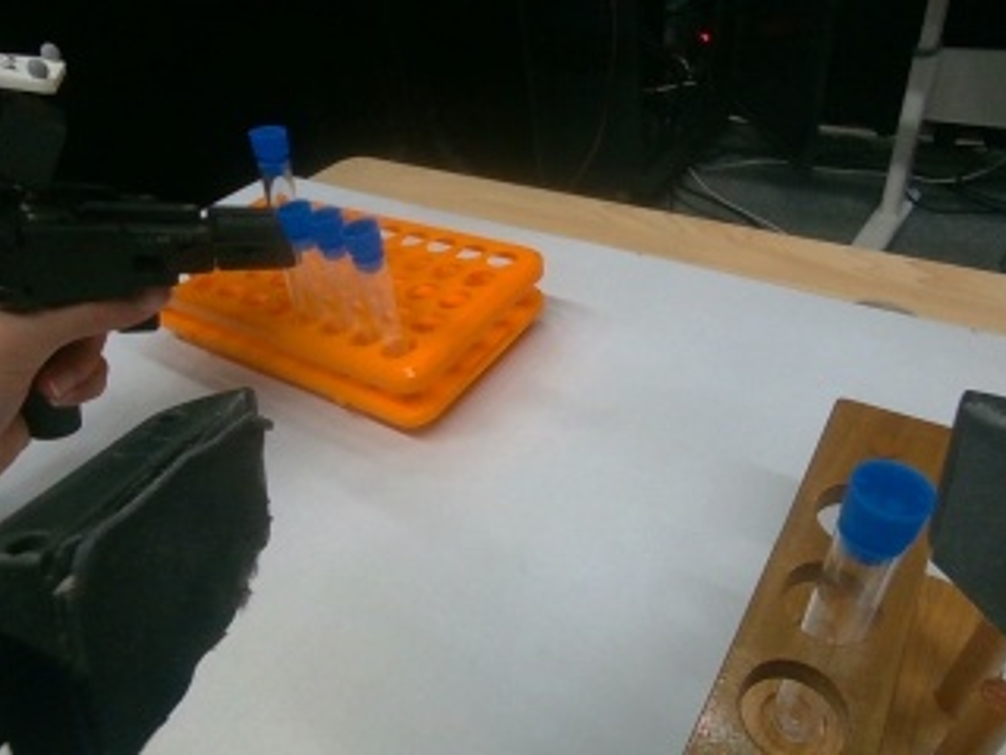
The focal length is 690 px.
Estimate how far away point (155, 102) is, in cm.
115.9
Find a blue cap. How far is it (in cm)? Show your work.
Pixel: (891, 492)
Edge pixels: (859, 559), (905, 466)
Size in the image = sqrt((905 - 859)^2 + (559 - 466)^2) = 104 px
Real size ≈ 2.2 cm
Depth = focal length * real size / size in the image = 690 * 2.2 / 104 = 14.6 cm
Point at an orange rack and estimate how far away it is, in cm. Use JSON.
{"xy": [466, 275], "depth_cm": 38.0}
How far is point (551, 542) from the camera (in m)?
0.292
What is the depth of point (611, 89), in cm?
154.2
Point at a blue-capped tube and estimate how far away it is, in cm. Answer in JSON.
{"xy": [378, 306], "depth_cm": 31.2}
